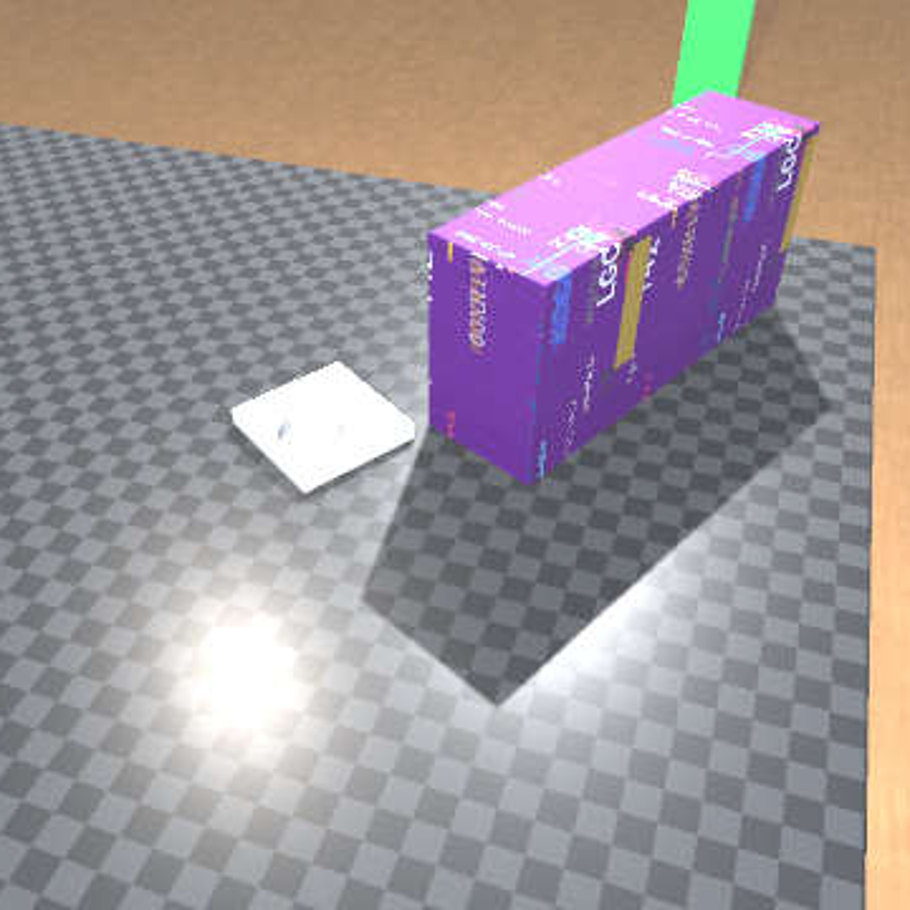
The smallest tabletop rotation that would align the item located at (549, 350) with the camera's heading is 43 degrees.
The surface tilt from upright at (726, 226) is 0 degrees.
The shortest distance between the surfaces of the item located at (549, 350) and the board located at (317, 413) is 0.5 in.
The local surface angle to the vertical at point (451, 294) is 0 degrees.
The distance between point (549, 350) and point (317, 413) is 5.5 in.
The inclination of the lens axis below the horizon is 41 degrees.
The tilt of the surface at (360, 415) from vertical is 90 degrees.
